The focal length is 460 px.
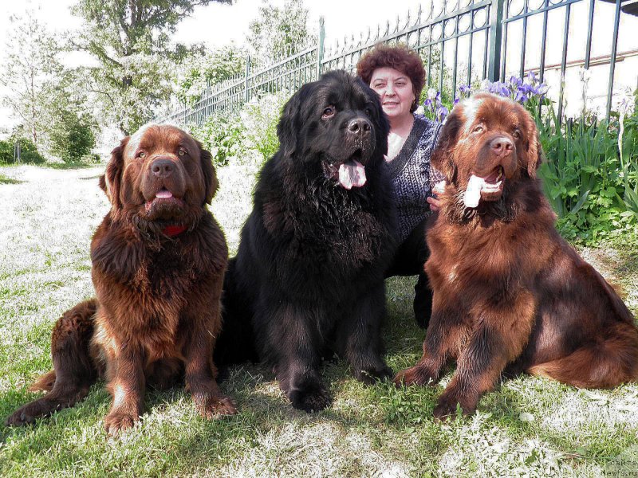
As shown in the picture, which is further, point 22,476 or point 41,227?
point 41,227

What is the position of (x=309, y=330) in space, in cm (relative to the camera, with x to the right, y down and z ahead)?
(-6, 53, 270)

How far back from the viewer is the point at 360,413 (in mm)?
2430

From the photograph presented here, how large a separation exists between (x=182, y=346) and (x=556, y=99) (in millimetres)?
4685

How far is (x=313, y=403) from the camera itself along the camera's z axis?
248 centimetres

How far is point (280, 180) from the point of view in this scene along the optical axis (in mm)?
2736

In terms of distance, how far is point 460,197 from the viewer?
8.07ft

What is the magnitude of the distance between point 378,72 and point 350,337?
225 cm

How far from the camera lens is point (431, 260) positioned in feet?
8.57

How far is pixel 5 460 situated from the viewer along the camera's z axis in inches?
80.5

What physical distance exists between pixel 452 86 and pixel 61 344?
16.1ft

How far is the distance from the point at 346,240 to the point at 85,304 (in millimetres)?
1538

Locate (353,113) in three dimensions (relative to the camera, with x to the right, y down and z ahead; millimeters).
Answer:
(192, -695, 2562)

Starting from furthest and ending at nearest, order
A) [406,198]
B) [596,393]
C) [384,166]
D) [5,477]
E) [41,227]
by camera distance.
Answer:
[41,227] > [406,198] > [384,166] > [596,393] > [5,477]

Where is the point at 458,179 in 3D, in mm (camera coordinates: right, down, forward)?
(750, -318, 2482)

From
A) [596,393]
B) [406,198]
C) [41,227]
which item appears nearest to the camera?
[596,393]

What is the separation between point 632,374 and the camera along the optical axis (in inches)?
96.7

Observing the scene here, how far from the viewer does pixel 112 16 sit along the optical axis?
25.9 m

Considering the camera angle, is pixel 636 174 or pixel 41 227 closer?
pixel 636 174

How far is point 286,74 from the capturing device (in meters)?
10.5

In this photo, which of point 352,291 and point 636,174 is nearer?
point 352,291

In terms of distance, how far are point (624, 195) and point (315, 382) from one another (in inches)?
146

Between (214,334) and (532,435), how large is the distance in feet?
5.44
